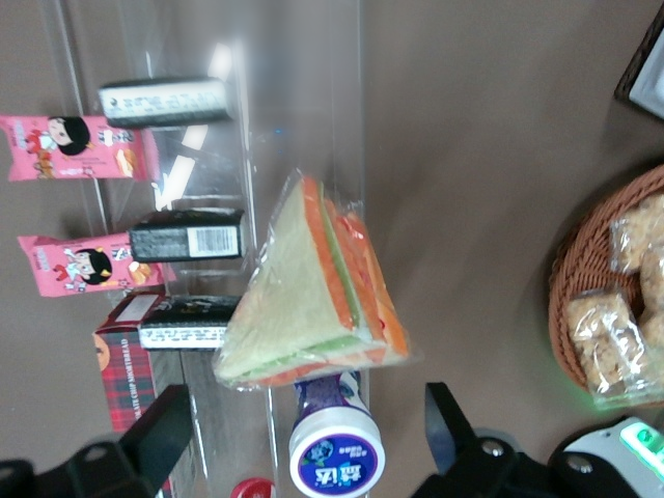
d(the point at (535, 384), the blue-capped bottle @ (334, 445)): 15.5 inches
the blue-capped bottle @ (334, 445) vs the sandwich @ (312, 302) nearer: the sandwich
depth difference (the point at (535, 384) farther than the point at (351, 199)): 3.7 inches
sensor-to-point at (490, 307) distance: 18.6 inches
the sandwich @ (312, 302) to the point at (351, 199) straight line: 9.6 inches
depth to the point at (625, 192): 15.4 inches
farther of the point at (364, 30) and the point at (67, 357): the point at (67, 357)
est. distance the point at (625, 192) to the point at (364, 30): 11.8 inches
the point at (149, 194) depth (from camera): 15.6 inches
